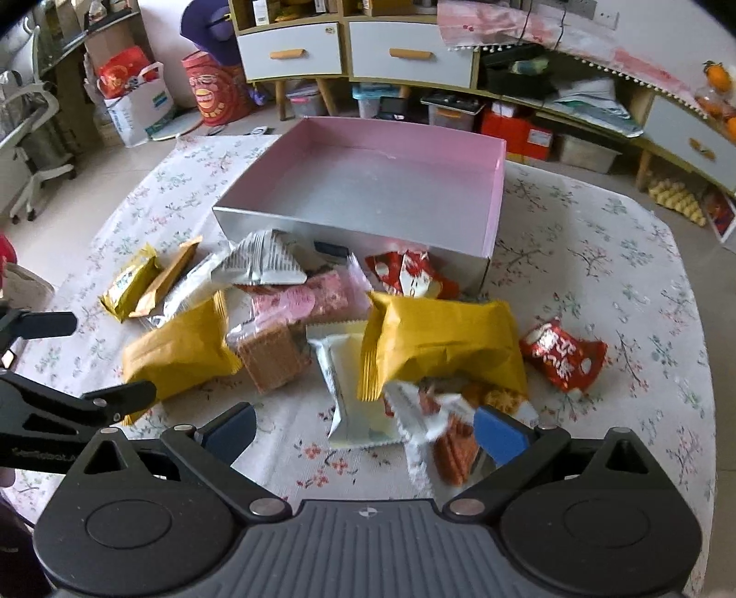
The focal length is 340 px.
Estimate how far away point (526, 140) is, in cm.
87.3
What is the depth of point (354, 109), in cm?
106.0
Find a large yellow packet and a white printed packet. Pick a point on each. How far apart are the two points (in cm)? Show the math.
Large yellow packet: at (415, 337), depth ~ 19.6 cm
White printed packet: at (361, 424), depth ~ 20.8 cm
Gap in the image plane ~ 6.3 cm
Depth gap = 20.8 - 19.6 = 1.2 cm
Straight-line distance = sqrt(gap in the image plane**2 + depth gap**2) = sqrt(6.3**2 + 1.2**2) = 6.4 cm
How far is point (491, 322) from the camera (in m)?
0.207
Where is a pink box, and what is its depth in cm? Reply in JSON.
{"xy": [364, 187], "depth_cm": 34.8}
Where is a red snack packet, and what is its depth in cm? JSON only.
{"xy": [571, 362], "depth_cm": 20.7}
